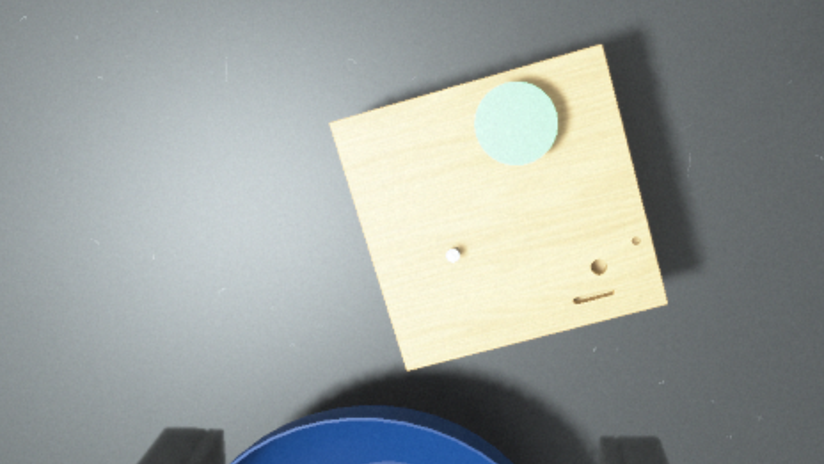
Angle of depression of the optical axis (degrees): 77
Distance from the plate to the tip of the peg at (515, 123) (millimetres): 14
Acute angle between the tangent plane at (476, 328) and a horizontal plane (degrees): 0
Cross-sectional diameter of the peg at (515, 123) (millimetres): 43
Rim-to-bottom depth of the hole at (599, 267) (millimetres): 9
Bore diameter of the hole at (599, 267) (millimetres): 9
